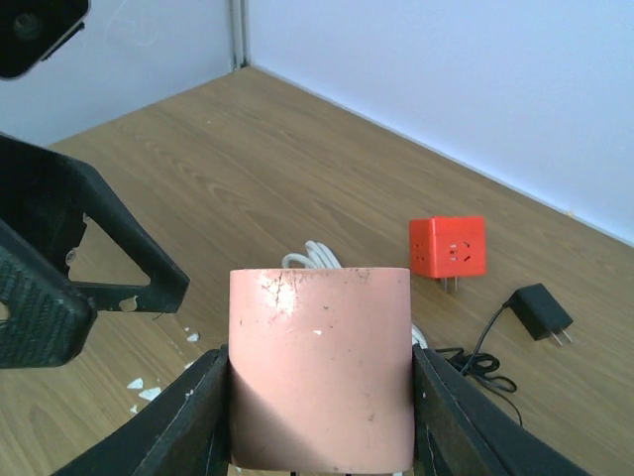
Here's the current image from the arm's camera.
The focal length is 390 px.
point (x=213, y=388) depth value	8 cm
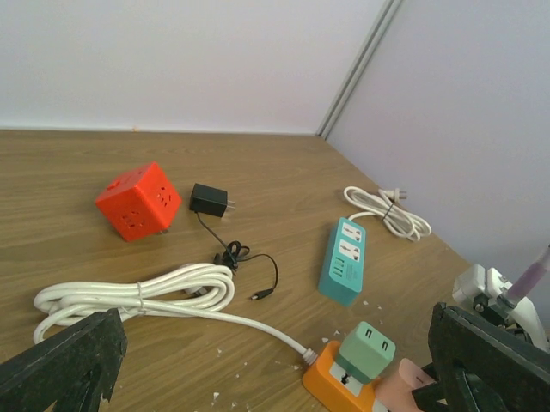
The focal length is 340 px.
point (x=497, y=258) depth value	69 cm
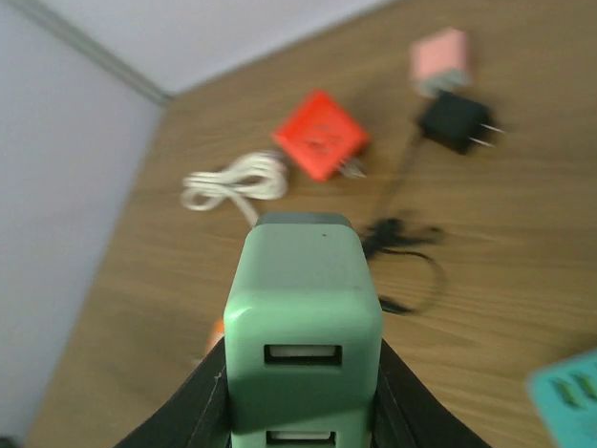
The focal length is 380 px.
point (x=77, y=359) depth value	59 cm
